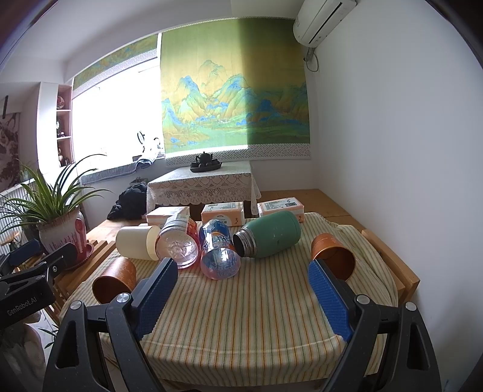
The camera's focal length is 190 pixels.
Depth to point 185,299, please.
Roughly 260mm
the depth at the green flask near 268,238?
Roughly 325mm
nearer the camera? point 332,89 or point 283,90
Point 332,89
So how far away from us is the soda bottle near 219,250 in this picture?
Roughly 285mm
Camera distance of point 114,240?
Roughly 1055mm
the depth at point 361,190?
Roughly 1033mm
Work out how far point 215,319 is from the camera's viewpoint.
Roughly 225mm
